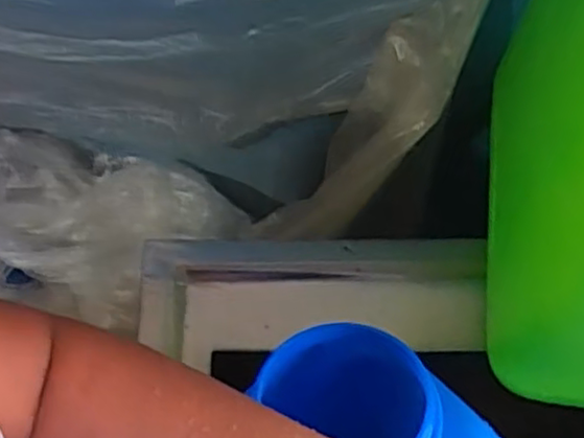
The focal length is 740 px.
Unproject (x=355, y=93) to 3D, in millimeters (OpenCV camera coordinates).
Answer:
(58, -114, 698)

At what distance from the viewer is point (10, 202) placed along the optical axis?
2.444ft

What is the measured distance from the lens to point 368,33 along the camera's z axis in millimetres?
662

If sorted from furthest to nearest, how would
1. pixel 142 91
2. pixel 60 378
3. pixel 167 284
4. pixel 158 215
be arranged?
pixel 158 215
pixel 142 91
pixel 167 284
pixel 60 378

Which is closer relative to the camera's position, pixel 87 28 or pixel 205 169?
pixel 87 28

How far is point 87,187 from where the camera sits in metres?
0.802

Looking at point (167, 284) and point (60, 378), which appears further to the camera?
point (167, 284)

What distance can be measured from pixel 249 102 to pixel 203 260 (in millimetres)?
168

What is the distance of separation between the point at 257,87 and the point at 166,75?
0.083m

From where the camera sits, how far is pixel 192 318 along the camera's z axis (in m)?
0.594

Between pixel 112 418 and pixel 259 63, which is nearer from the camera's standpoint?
pixel 112 418

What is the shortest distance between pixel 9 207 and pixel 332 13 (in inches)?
14.78

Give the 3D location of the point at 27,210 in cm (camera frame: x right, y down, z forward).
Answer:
(-27.3, -0.9, 75.3)

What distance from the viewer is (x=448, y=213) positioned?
840 millimetres

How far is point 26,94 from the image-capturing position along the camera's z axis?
0.692 m

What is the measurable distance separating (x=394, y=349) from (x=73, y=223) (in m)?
0.424

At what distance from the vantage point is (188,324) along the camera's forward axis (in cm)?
59.2

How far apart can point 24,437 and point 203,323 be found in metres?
0.234

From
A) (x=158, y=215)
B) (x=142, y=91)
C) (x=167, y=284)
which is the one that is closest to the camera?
(x=167, y=284)

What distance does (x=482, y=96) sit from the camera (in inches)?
28.36

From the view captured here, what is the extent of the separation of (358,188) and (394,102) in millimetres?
83

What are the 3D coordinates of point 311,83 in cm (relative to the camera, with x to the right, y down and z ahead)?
(1.7, -12.2, 68.7)

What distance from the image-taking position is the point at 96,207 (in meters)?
0.785
